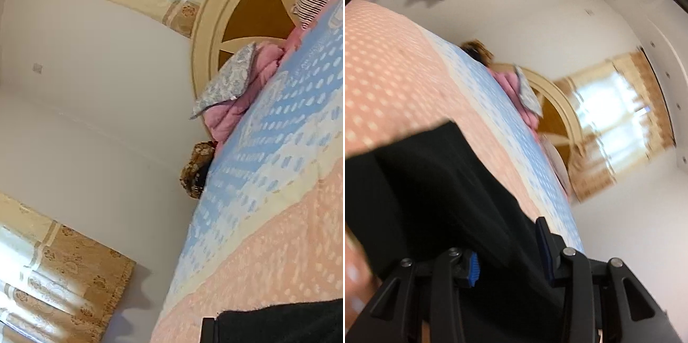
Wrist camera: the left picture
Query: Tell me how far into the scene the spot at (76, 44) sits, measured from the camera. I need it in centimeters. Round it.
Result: The camera is 200 centimeters from the spot at (76, 44).
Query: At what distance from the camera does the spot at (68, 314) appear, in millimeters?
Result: 1435 millimeters, roughly.
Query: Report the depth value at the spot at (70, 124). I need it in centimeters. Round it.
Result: 231 centimeters or so.
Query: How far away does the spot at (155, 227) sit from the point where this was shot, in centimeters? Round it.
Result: Estimated at 201 centimeters.
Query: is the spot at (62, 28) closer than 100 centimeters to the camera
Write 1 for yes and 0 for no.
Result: 0
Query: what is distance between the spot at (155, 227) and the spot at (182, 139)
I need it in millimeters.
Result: They're about 651 millimeters apart.
